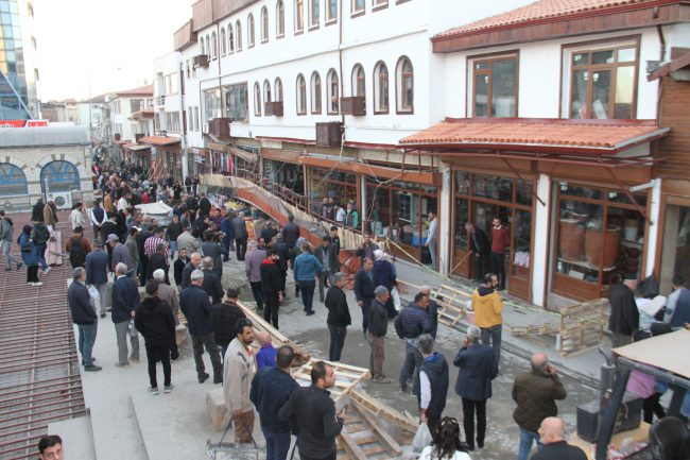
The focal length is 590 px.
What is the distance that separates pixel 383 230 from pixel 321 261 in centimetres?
514

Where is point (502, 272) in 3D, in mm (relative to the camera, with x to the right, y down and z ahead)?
(3760, 1013, 13992)

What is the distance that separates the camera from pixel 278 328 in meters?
12.5

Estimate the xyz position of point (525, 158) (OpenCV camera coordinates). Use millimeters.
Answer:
(3649, -1434, 11828)

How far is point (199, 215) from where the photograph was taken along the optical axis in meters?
18.6

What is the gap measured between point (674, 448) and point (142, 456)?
6.14 m

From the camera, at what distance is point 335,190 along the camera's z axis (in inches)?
885

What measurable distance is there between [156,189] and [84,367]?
22.6 m

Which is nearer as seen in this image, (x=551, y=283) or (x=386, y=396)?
(x=386, y=396)

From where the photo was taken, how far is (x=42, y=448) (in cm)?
507

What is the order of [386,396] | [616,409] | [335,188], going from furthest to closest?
[335,188] → [386,396] → [616,409]

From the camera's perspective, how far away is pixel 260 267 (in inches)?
479

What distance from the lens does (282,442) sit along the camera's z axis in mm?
6184

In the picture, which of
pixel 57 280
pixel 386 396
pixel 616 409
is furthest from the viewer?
pixel 57 280

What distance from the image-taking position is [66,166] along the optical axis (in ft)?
99.4

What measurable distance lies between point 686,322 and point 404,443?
15.1 feet

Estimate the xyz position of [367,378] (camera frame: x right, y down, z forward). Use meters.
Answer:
(0.38, 2.45, 9.66)

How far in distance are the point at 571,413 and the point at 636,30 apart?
6.87 metres

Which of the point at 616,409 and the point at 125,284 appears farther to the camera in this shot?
the point at 125,284

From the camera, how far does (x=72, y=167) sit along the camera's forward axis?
30.4m

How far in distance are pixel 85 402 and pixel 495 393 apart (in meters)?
6.44

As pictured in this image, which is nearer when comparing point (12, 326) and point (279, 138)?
point (12, 326)

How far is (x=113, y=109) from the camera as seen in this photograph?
76625 mm
